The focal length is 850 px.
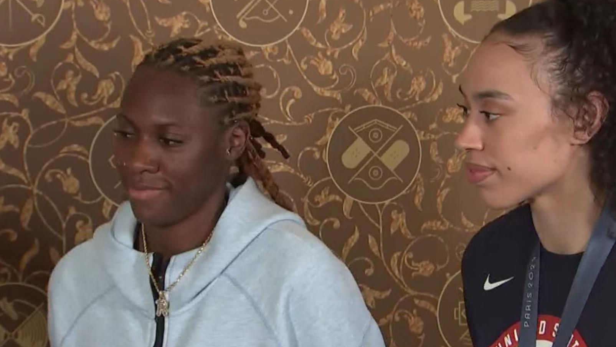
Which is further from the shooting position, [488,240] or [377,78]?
[377,78]

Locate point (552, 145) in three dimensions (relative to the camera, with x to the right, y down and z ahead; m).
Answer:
(0.34, -0.04, 1.16)

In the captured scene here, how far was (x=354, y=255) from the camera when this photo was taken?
182cm

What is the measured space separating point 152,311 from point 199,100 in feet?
1.11

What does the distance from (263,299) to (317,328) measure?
0.31 feet

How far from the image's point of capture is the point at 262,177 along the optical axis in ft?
4.88

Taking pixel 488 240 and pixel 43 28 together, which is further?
pixel 43 28

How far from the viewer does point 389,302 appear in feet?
6.02

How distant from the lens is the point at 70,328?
1.42 metres

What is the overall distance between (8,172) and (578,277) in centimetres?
113

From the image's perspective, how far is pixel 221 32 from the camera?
1.75 metres

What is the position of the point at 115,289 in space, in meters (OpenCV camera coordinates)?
(-0.31, 0.19, 1.40)

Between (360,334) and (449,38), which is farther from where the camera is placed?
(449,38)

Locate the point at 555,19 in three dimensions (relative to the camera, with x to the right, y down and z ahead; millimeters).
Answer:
(350, -218, 1194)

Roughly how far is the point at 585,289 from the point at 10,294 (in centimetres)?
114

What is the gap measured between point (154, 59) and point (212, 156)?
0.60ft

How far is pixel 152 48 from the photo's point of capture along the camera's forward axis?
169 cm

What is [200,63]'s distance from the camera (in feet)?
4.43

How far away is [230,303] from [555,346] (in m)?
0.49

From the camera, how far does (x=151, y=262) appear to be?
1.40 metres

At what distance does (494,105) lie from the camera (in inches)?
46.1
